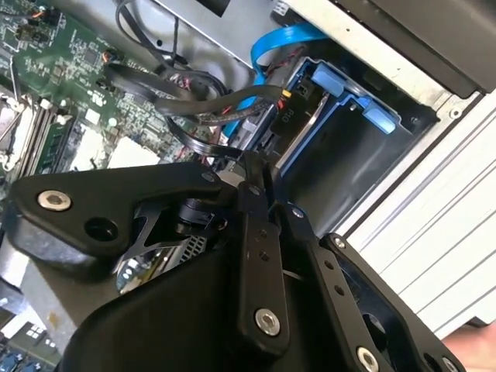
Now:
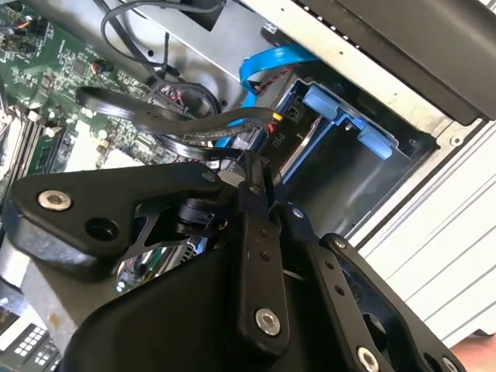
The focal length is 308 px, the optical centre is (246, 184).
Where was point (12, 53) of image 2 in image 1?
[25, 43]
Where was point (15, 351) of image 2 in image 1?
[27, 334]
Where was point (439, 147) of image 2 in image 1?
[439, 120]
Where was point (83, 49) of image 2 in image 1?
[94, 39]
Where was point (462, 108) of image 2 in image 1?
[461, 82]
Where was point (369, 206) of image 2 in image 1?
[372, 180]
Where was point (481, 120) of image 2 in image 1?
[479, 93]
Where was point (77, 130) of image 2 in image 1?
[87, 118]
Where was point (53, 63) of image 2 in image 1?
[65, 52]
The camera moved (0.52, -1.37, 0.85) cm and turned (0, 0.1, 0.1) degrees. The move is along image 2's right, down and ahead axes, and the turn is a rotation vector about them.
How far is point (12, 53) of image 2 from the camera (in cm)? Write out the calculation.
Same point in image 1: (25, 43)
Lens distortion: small
Corrected for the turn = (25, 43) rotated by (0, -0.1, -0.1) degrees = (24, 43)
Disparity in x = 24 − 12 = 12 px
Pixels from centre = 24 − 246 = -222 px
Depth = (focal length × move right − pixels from centre × move ahead) / disparity = (308 × 0.52 − (-222) × 0.85) / 12 = (160.16 − (-188.7)) / 12 = 348.86 / 12 = 29.1 cm
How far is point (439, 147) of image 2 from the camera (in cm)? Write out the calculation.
Same point in image 1: (439, 120)
Lens distortion: small
Corrected for the turn = (439, 120) rotated by (0, -0.1, -0.1) degrees = (438, 120)
Disparity in y = 120 − 147 = -27 px
Pixels from centre = 120 − 184 = -64 px
Depth = (focal length × move down − pixels from centre × move ahead) / disparity = (308 × (-1.37) − (-64) × 0.85) / (-27) = (-421.96 − (-54.4)) / (-27) = -367.56 / (-27) = 13.6 cm
